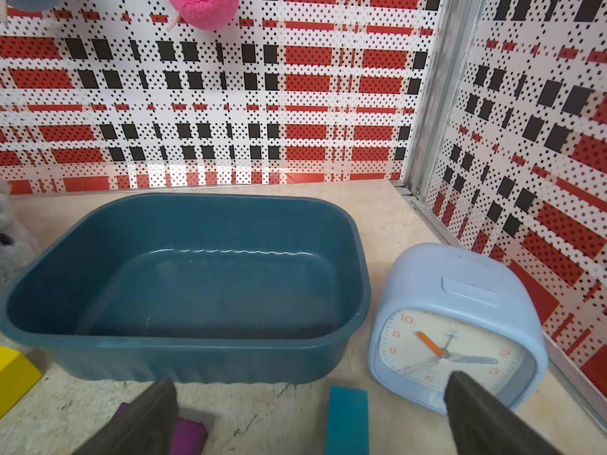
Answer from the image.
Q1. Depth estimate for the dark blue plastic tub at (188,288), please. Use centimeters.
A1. 27cm

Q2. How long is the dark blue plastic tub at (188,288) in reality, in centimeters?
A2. 24cm

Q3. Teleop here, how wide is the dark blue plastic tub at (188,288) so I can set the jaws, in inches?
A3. 7in

